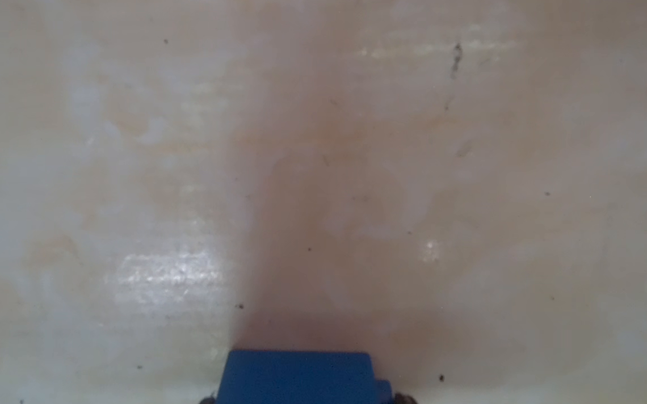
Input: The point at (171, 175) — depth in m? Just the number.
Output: 0.088
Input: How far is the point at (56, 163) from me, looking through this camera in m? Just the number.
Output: 0.087
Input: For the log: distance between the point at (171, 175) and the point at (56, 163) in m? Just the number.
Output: 0.027
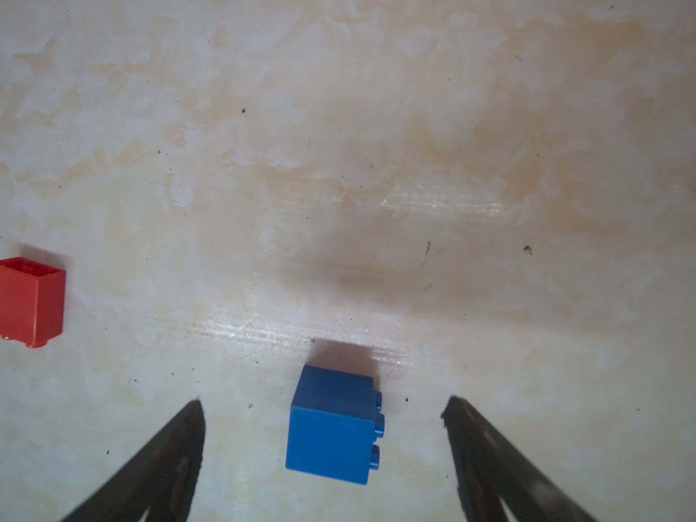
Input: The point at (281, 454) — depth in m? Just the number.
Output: 0.174
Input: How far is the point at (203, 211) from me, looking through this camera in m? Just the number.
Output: 0.148
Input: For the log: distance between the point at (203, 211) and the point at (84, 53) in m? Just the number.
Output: 0.096
